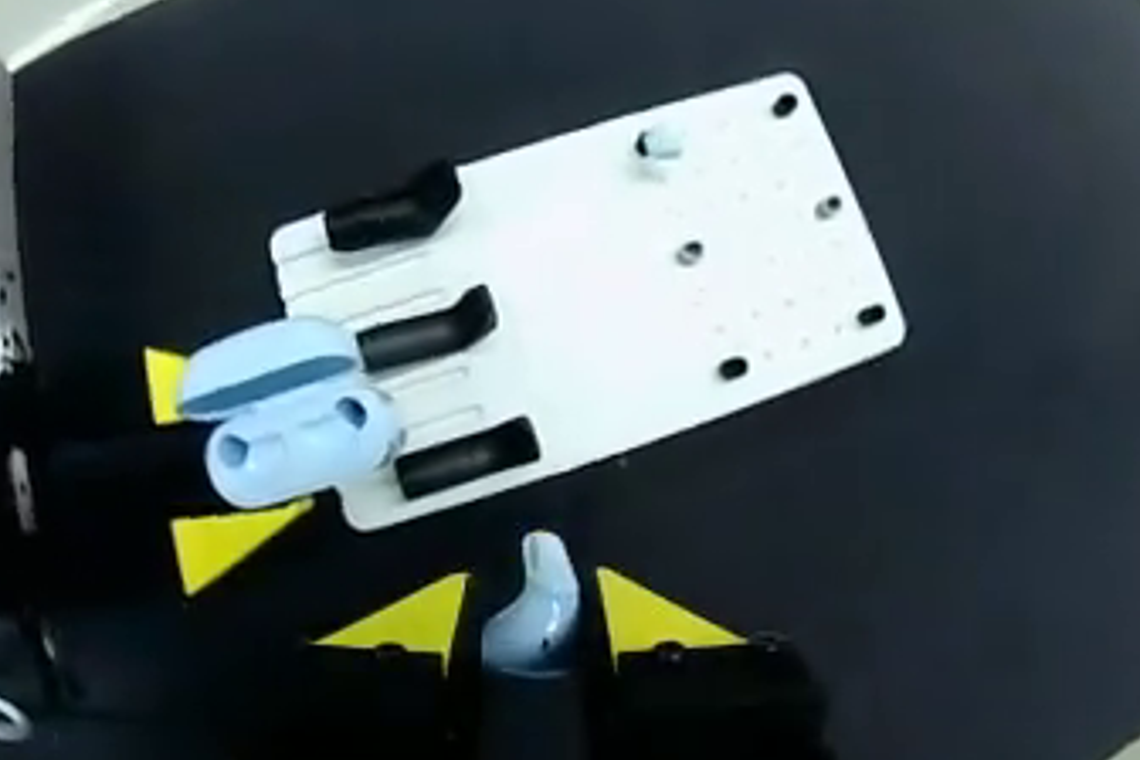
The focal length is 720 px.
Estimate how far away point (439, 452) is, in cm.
31.3
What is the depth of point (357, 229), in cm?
32.3
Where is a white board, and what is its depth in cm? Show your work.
Pixel: (639, 276)
Edges: (537, 143), (634, 447)
Apparent span = √((634 - 537)² + (447 - 143)²) = 319 px
Physical span ≈ 15.8 cm
Depth = focal length · physical span / apparent span = 720 · 15.8 / 319 = 35.7 cm
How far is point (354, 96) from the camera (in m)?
0.367
